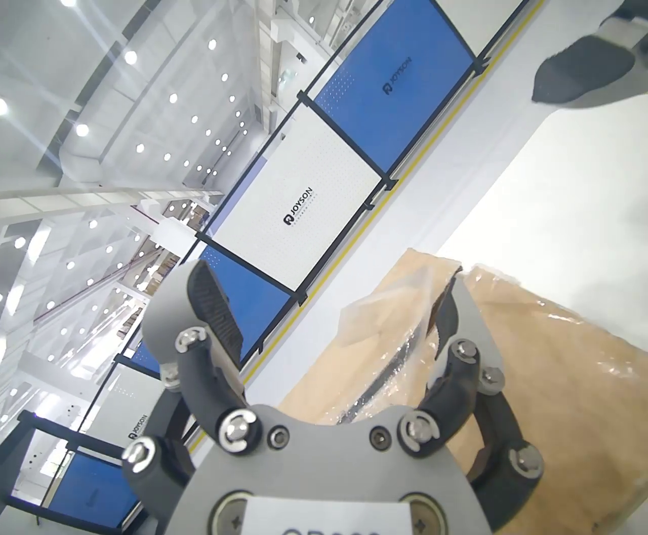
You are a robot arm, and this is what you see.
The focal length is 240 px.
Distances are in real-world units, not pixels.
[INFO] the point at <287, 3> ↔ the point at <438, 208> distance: 20 ft.
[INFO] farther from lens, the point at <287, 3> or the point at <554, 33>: The point at <287, 3>.
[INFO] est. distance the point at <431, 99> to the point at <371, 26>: 3 ft.
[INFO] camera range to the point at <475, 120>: 6 ft.
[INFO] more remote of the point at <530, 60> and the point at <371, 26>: The point at <371, 26>.
